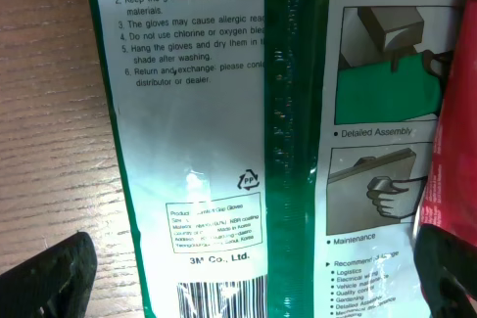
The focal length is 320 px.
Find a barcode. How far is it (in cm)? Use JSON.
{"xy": [233, 298], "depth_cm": 13.1}
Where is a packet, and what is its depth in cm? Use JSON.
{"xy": [178, 14], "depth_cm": 9.3}
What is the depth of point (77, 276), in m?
0.086
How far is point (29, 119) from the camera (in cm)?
13.1
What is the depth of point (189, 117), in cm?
10.4
